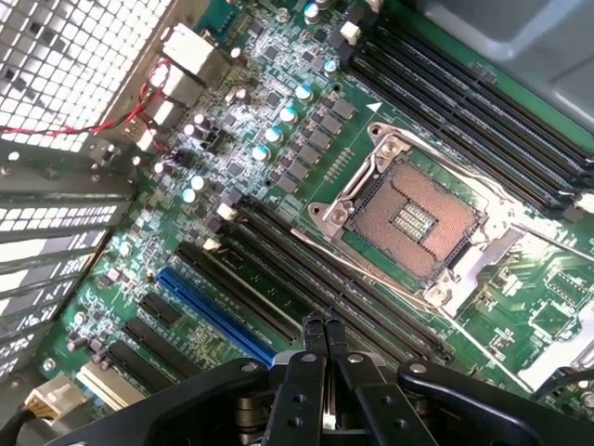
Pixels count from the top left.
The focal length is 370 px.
What's the camera's distance to the spot at <296, 304> in cm? Write numbers in words.
twenty centimetres
Say whether the spot at <181, 88> is located less than 15 centimetres from the camera that shot this. Write 1 for yes and 0 for no.
0
Depth of the spot at <273, 190> from the viewer in cm? Write numbers in words.
twenty-one centimetres
From the camera, how far is the spot at <164, 50> in cm? Write numbers in words.
nineteen centimetres
What's the range from the camera to the spot at <296, 339> in cm? Write numbers in words.
twenty-one centimetres
Say the depth of the spot at <259, 70>. (Unit: cm) Write numbers in words.
twenty-one centimetres
